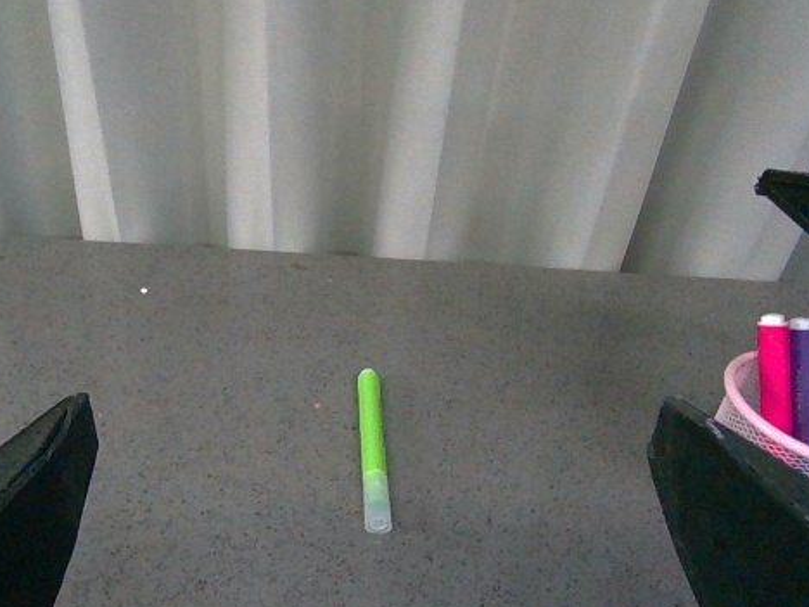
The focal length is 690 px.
Centering the tool tip on the purple pen calls for a sideways translation of 26.1 cm to the right.
The gap from the gripper tips to the green marker is around 34.2 cm.
Along the tool axis, the purple pen sits beyond the tool tip by 22.5 cm.
